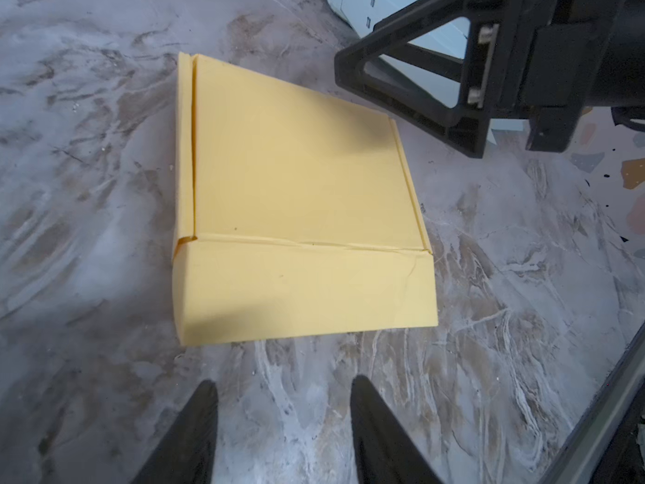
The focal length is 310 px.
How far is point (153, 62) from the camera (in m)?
0.209
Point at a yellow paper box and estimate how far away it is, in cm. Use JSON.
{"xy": [303, 255], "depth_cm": 15.2}
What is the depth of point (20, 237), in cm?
14.3
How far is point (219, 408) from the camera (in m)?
0.153
